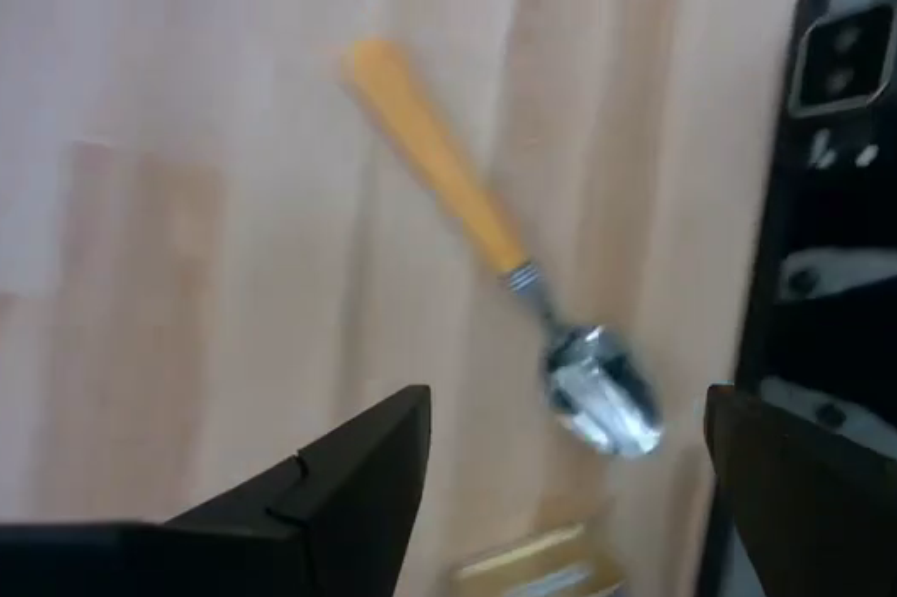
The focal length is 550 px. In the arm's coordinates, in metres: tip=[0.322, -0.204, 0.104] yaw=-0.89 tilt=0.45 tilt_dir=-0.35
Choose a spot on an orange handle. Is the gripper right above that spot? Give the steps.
Orange handle: pixel (378, 70)
Spot straight below the gripper: (436, 325)
Gap right in the image ≈ -0.019 m
Gap up in the image ≈ 0.093 m
Image right, in the arm's axes = (cos(yaw), sin(yaw)) = (cos(-0.89), sin(-0.89)) = (0.629, -0.777)
Image up, in the arm's axes = (-sin(yaw), cos(yaw)) = (0.777, 0.629)
Move = gap right × image right + gap up × image up = -0.019 × (0.629, -0.777) + 0.093 × (0.777, 0.629) = (0.060, 0.073) m
New position = tip + move = (0.322, -0.204) + (0.060, 0.073) = (0.382, -0.131) m
Distance to move = √(0.060² + 0.073²) = 0.094 m
Lined up (within 0.02 m)? 0.094 ≥ 0.02, so no
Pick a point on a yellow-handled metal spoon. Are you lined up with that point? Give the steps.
Yellow-handled metal spoon: pixel (597, 389)
Spot straight below the gripper: (436, 325)
Gap right in the image ≈ 0.060 m
Gap up in the image ≈ -0.026 m
Image right, in the arm's axes = (cos(yaw), sin(yaw)) = (cos(-0.89), sin(-0.89)) = (0.629, -0.777)
Image up, in the arm's axes = (-sin(yaw), cos(yaw)) = (0.777, 0.629)
Move = gap right × image right + gap up × image up = 0.060 × (0.629, -0.777) + (-0.026) × (0.777, 0.629) = (0.018, -0.063) m
New position = tip + move = (0.322, -0.204) + (0.018, -0.063) = (0.340, -0.267) m
Distance to move = √(0.018² + (-0.063)²) = 0.066 m
Lined up (within 0.02 m)? 0.066 ≥ 0.02, so no
